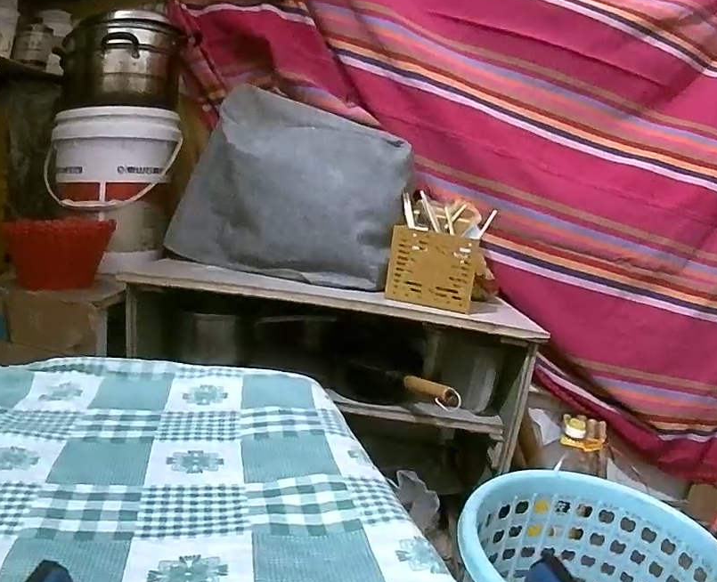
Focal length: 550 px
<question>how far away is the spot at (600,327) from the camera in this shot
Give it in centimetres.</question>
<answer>127.9 centimetres.</answer>
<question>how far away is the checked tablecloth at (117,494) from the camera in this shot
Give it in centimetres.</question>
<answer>35.7 centimetres.</answer>
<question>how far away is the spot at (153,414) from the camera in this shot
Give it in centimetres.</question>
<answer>51.1 centimetres.</answer>
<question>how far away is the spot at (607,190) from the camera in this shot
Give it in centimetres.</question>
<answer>124.0 centimetres.</answer>
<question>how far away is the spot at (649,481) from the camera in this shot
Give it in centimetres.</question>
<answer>145.0 centimetres.</answer>
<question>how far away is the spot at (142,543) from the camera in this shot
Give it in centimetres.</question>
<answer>30.4 centimetres.</answer>
